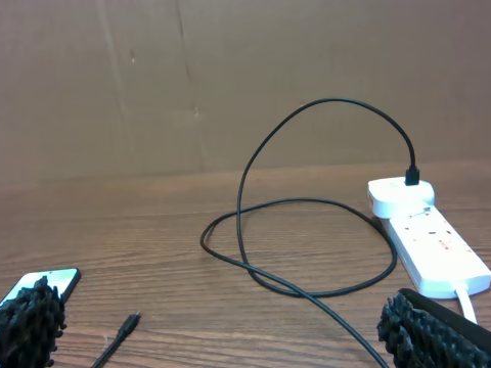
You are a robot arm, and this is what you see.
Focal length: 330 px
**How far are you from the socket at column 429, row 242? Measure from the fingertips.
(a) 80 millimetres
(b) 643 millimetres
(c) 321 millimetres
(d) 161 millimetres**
c

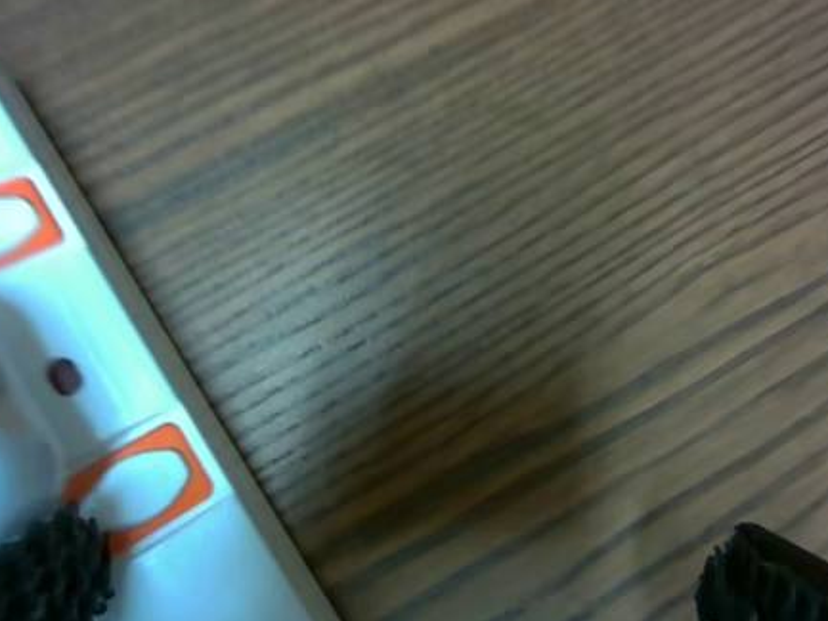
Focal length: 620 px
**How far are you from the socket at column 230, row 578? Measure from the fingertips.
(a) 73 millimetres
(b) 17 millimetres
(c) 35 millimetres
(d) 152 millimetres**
c

